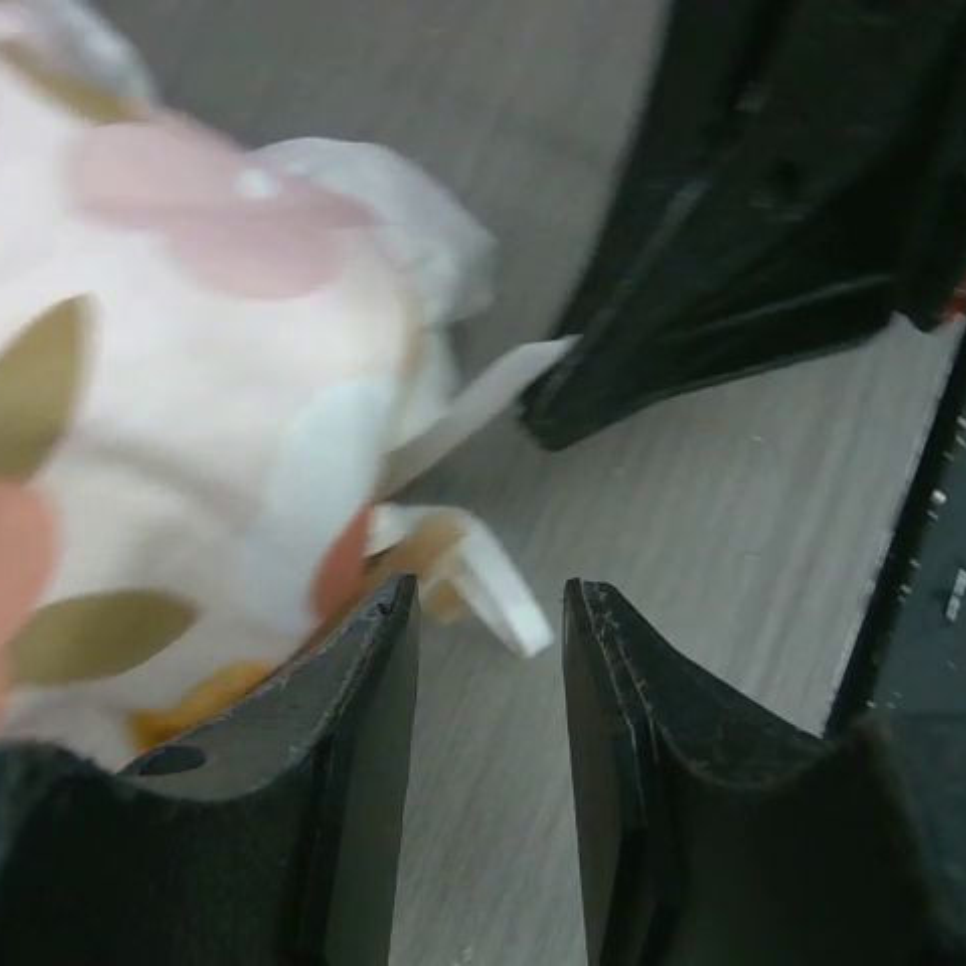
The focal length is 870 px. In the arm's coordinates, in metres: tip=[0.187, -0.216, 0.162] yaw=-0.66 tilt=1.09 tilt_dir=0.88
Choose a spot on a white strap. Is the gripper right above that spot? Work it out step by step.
White strap: at (486, 582)
Spot straight below the gripper: (482, 638)
Error right in the picture ≈ 0.000 m
Error up in the picture ≈ 0.015 m
Picture right, in the arm's axes = (cos(yaw), sin(yaw)) = (cos(-0.66), sin(-0.66)) = (0.790, -0.613)
Picture up, in the arm's axes = (-sin(yaw), cos(yaw)) = (0.613, 0.790)
Move = error right × picture right + error up × picture up = 0.000 × (0.790, -0.613) + 0.015 × (0.613, 0.790) = (0.009, 0.012) m
Goal = tip + move = (0.187, -0.216) + (0.009, 0.012) = (0.196, -0.204) m
Length of the move = √(0.009² + 0.012²) = 0.015 m
Lined up (within 0.02 m)? 0.015 < 0.02, so yes
